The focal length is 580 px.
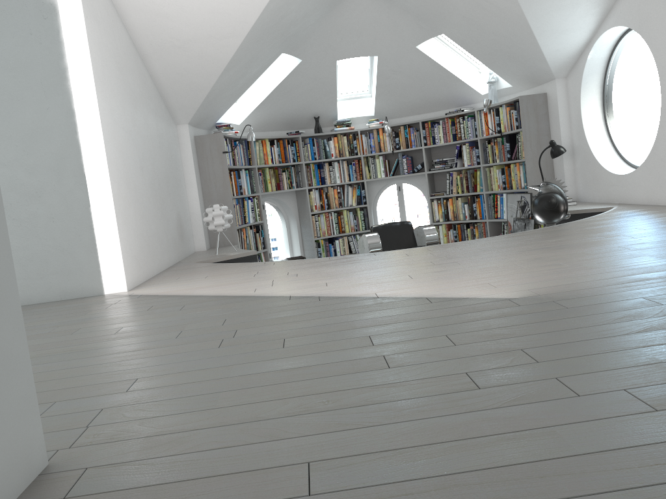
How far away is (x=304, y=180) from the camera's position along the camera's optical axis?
8.54m

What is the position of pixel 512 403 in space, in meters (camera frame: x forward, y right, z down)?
(1.37, 0.43, 0.41)

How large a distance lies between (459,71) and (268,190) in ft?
10.2

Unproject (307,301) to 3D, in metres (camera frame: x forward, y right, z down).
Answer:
(2.94, -0.13, 0.35)

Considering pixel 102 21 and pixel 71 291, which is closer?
pixel 71 291

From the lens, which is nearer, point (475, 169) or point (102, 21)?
point (102, 21)

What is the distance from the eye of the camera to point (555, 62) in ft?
21.2

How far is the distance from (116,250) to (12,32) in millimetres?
1650

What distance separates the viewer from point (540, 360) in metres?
1.64

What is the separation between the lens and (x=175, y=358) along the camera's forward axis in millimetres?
2163

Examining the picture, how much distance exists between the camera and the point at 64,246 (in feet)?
13.4

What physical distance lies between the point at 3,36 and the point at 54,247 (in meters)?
1.49

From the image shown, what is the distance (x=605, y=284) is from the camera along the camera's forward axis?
8.11ft

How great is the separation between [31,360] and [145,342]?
0.47 m

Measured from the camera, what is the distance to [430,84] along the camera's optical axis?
8.21 m

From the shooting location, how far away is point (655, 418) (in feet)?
3.96

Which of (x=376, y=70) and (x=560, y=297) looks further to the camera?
(x=376, y=70)

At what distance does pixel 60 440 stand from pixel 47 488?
28 cm

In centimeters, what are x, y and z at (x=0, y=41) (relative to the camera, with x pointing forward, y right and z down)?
(396, -229, -131)

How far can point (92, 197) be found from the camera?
407cm

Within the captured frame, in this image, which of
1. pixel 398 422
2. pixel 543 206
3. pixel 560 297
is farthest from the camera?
pixel 543 206

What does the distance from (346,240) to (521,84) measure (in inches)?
131

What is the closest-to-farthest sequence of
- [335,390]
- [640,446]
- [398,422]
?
[640,446] < [398,422] < [335,390]
